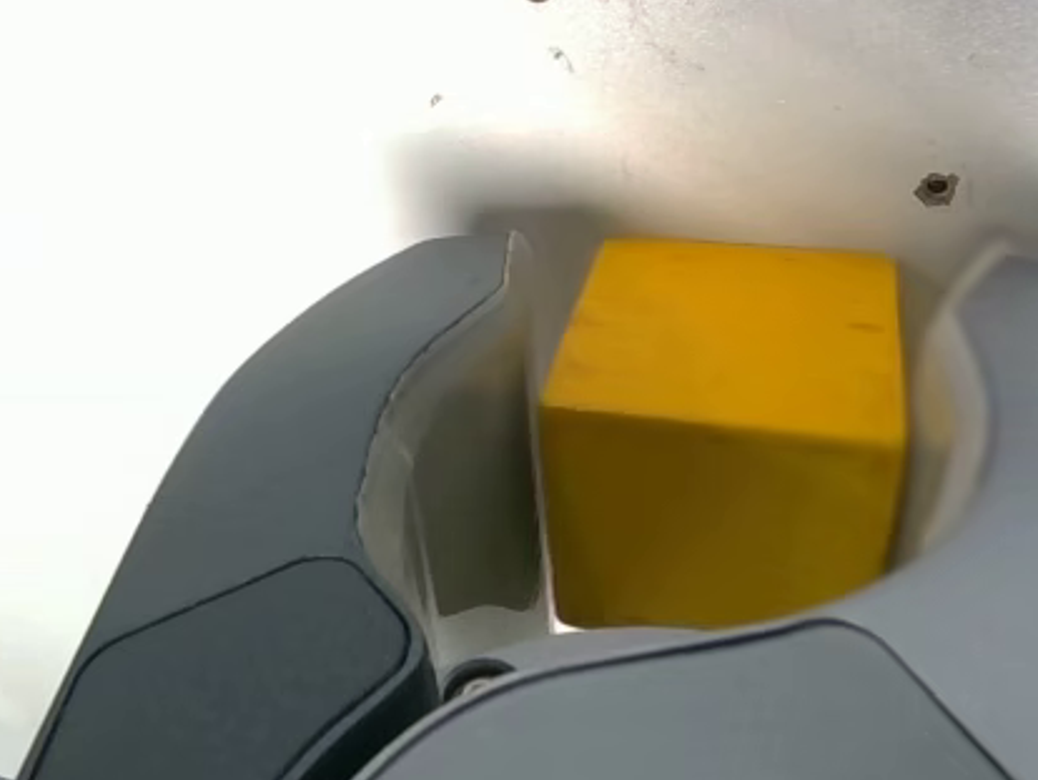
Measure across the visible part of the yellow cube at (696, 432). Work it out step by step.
True size ≈ 3.9 cm
Opposite edges: (542, 432), (906, 432)
Size in pixels = 906 - 542 = 364 px
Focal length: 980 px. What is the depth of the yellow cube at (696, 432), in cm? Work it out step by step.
Depth = focal length * true size / size in pixels = 980 * 3.9 / 364 = 10.5 cm
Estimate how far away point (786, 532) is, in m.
0.11
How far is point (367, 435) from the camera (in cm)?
8.6
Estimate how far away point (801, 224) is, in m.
0.13
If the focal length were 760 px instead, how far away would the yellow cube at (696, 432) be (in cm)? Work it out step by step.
Depth = focal length * true size / size in pixels = 760 * 3.9 / 364 = 8.1 cm
